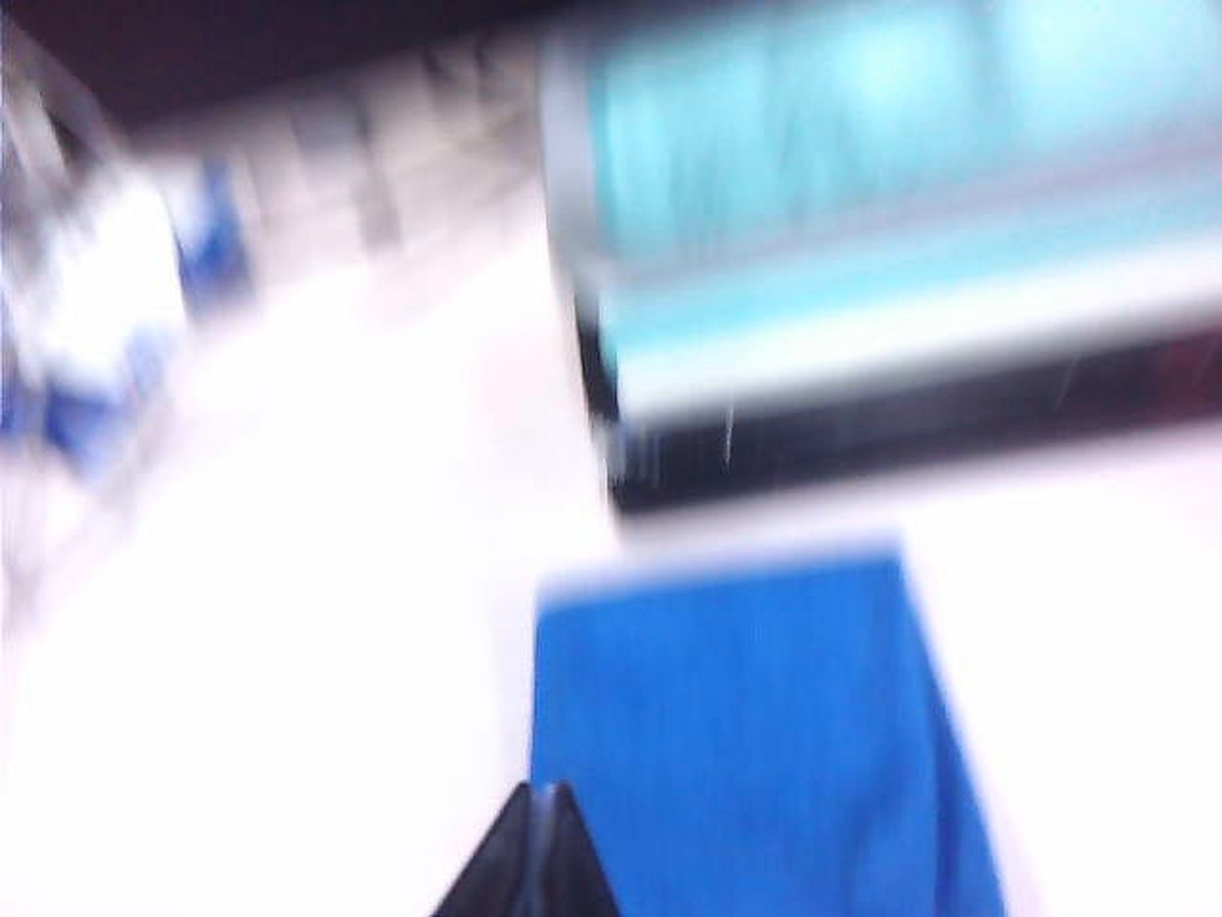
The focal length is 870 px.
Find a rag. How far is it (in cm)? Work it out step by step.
Position in the image: (736, 747)
Edge pixels: (531, 777), (953, 733)
Size in pixels = sqrt((953 - 531)^2 + (777 - 733)^2) = 424 px
True size: about 16.6 cm
Distance from the camera = focal length * true size / size in pixels = 870 * 16.6 / 424 = 34.1 cm
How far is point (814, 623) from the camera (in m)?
0.356
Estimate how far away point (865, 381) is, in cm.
34.4
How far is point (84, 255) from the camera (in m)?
0.548
